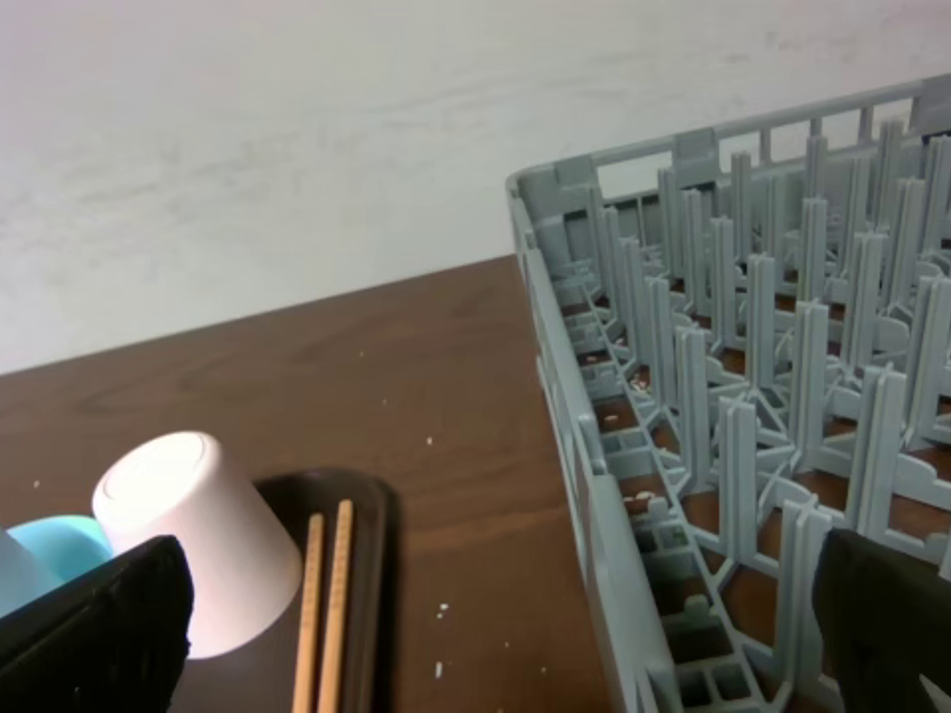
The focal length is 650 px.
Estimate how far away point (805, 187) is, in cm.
42.5
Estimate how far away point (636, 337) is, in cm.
40.0
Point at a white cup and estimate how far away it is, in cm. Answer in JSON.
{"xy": [173, 492], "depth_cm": 26.7}
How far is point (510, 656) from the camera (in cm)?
26.4
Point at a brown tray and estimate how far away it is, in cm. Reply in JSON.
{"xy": [244, 680], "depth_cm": 27.7}
